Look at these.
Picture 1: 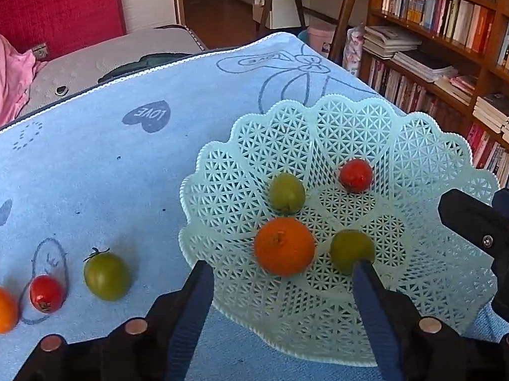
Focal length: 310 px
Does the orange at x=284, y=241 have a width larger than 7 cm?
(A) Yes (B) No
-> B
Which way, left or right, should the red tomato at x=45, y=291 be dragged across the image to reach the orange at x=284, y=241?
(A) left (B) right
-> B
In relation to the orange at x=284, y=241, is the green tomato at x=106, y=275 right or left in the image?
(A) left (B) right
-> A
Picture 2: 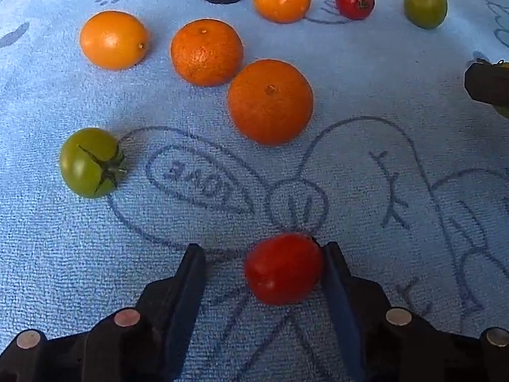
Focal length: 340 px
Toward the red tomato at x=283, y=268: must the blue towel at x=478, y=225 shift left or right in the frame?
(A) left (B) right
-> A
